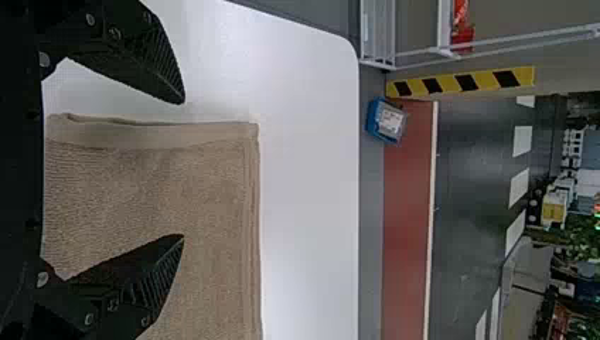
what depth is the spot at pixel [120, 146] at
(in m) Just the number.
0.21
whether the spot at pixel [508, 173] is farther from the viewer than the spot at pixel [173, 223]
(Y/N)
Y.
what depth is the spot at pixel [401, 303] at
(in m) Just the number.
2.48
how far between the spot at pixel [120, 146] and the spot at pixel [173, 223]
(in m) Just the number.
0.07
